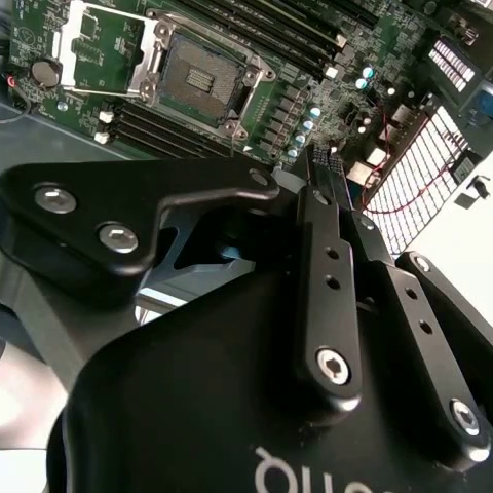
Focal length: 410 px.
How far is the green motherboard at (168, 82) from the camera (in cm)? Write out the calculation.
True size ≈ 31.1 cm
Endpoints: (17, 82), (401, 82)
Apparent size = 401 - 17 = 384 px
Distance from the camera = focal length × true size / apparent size = 410 × 31.1 / 384 = 33.2 cm
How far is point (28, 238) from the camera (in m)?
0.07
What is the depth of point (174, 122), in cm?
34.5
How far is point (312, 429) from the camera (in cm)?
6.6
